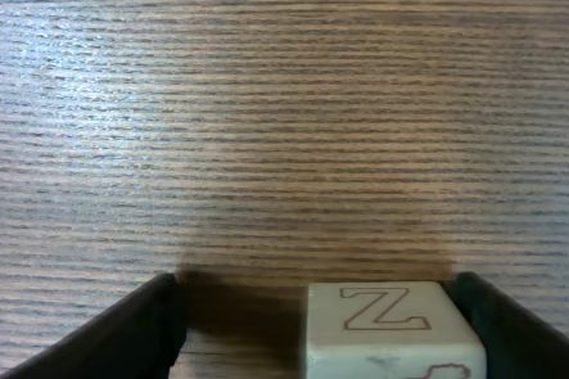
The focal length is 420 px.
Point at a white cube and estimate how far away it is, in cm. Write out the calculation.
Position in the image: (388, 328)
Edge pixels: (306, 330), (472, 330)
Size in pixels = 472 - 306 = 166 px
Real size ≈ 3.0 cm
Depth = focal length × real size / size in pixels = 420 × 3.0 / 166 = 7.6 cm
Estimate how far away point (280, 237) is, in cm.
9.9
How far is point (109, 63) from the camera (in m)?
0.10
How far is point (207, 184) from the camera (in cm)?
9.8
